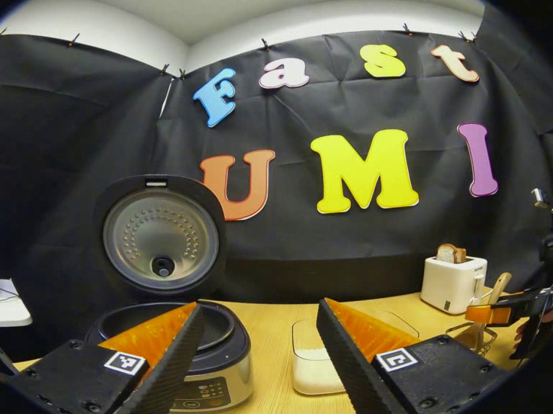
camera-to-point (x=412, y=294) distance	601 mm.
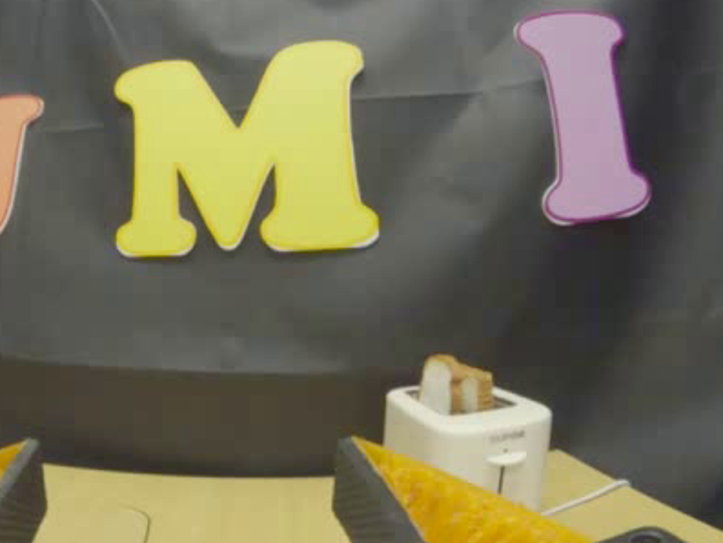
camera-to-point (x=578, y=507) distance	618 mm.
